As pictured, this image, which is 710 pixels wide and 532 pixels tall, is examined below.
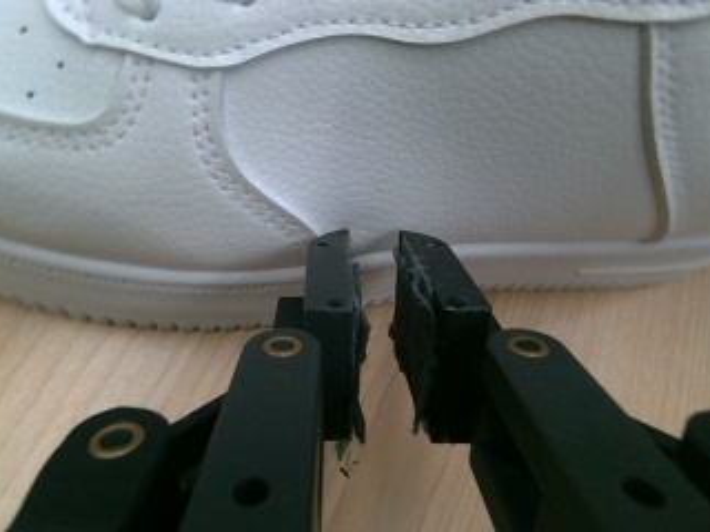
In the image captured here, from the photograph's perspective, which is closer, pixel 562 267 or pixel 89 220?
pixel 89 220

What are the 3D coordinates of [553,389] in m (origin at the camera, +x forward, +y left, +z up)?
(0.064, -0.026, -0.016)

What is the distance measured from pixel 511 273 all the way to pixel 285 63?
0.277ft

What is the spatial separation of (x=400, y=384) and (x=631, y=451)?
0.082 metres

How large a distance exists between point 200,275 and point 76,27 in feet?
0.178

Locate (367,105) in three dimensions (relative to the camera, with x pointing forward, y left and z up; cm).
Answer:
(9.1, -0.2, 3.0)

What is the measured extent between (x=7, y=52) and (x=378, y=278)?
90 mm

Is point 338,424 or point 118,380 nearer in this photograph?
point 338,424

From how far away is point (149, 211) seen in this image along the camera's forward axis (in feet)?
0.317

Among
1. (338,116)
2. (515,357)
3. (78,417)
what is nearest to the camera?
(515,357)

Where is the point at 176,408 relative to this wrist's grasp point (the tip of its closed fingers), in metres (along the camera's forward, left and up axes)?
(0.005, 0.047, -0.034)

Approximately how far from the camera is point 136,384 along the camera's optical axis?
0.117 meters

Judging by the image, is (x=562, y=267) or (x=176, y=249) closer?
(x=176, y=249)

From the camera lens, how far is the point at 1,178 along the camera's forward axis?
0.094 metres

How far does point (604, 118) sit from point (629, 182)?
3.1 cm

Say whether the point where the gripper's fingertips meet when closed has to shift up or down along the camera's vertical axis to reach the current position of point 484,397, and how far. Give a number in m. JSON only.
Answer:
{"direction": "down", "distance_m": 0.018}

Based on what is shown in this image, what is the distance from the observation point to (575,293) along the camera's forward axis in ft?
0.525

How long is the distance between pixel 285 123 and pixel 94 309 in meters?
0.060

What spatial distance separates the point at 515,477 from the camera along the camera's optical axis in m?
0.069

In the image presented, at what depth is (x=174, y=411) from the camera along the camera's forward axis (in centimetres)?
11.6

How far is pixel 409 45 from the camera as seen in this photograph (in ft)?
0.284

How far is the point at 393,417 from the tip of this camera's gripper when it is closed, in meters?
0.043

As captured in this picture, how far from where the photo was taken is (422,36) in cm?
8.6

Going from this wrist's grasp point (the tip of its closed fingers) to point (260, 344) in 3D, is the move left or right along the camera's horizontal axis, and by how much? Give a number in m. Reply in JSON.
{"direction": "left", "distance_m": 0.017}

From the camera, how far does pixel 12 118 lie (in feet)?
0.295

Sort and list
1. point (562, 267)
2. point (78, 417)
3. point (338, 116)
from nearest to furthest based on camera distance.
point (338, 116) → point (78, 417) → point (562, 267)

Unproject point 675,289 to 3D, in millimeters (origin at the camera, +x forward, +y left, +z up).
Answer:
(170, -109, -8)
